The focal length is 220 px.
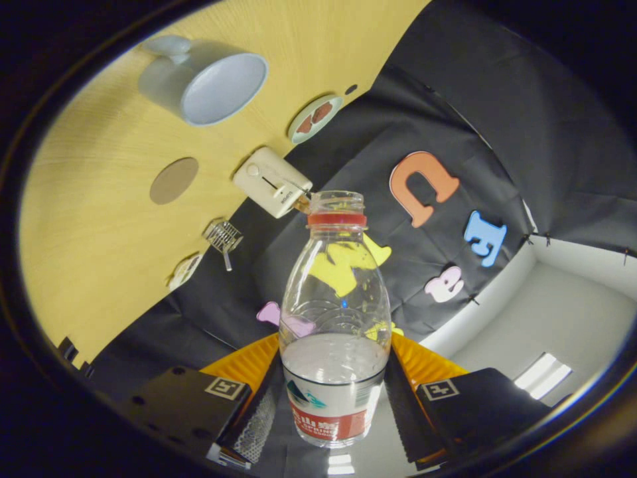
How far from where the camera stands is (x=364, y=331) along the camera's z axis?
9.3 cm

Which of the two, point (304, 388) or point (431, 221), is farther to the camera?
point (431, 221)

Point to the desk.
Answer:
(103, 219)

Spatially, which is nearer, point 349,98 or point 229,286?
point 349,98

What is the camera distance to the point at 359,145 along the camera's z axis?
2.473 ft

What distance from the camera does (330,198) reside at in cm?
10.8

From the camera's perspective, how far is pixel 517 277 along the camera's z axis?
1.268 metres

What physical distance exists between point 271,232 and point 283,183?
1.393 ft

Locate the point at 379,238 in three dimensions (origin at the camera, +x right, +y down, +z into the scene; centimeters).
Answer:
(25.9, -0.3, 90.5)

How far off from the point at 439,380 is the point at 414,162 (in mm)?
908

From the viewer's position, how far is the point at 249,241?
0.865m

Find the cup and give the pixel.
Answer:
(206, 83)

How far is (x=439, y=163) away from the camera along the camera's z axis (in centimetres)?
78.9

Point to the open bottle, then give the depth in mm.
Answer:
(334, 318), 95 mm

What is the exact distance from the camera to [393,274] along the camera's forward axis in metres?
0.980

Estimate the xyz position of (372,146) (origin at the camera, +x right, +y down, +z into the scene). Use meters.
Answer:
(0.202, -0.415, 0.757)

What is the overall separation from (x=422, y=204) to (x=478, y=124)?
0.535m

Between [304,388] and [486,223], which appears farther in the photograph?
[486,223]

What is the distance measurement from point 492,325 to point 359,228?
7.776 ft

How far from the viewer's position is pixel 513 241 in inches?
37.36
